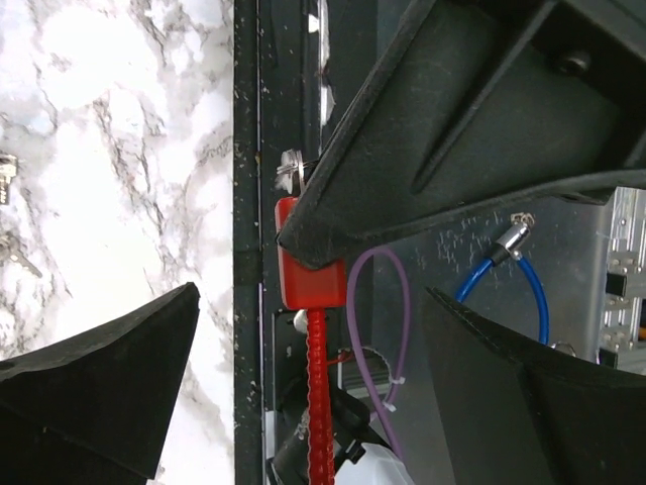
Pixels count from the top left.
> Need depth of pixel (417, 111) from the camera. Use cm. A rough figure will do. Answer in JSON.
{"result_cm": 9}
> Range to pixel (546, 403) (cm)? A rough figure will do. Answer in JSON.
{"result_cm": 6}
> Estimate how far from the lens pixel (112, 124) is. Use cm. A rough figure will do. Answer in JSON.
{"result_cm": 34}
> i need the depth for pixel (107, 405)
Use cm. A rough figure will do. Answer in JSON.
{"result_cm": 9}
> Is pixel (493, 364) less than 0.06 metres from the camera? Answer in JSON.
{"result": false}
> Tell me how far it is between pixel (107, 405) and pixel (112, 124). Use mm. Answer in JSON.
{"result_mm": 323}
